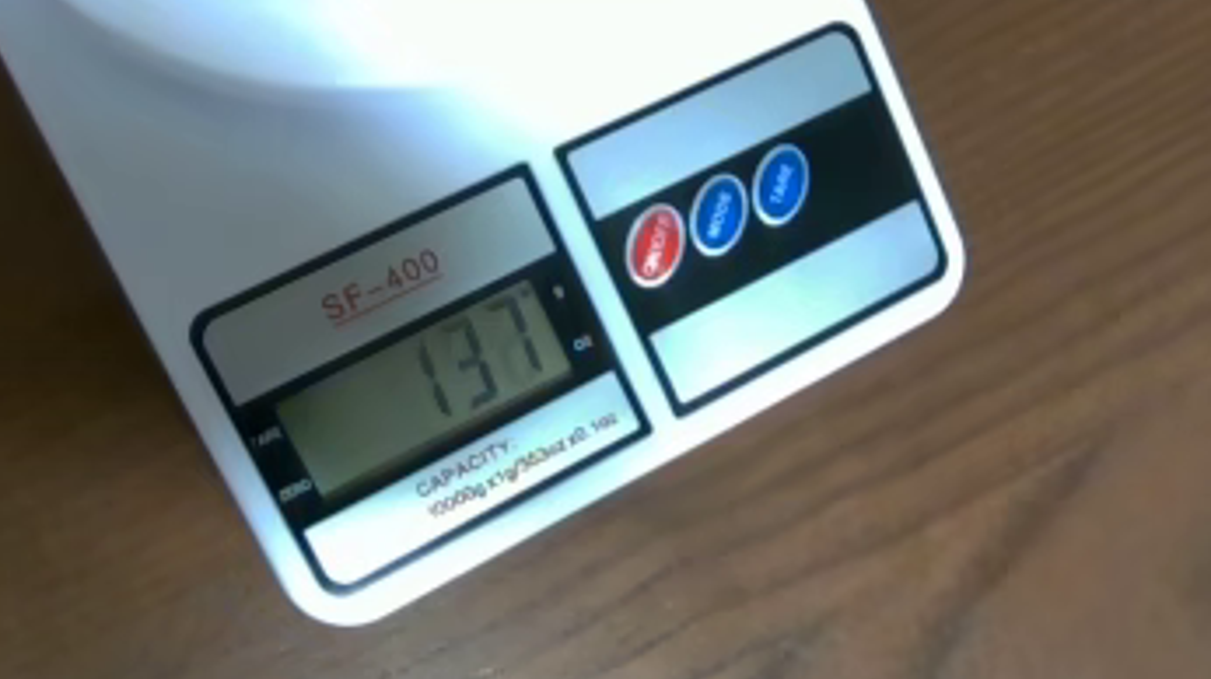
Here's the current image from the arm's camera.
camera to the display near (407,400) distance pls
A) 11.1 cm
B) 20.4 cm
B
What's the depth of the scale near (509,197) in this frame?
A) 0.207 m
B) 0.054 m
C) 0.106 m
A
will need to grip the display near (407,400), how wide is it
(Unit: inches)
0.8 in
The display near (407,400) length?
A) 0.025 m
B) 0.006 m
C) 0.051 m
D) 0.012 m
C
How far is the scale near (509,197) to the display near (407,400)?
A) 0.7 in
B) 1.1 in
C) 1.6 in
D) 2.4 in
C
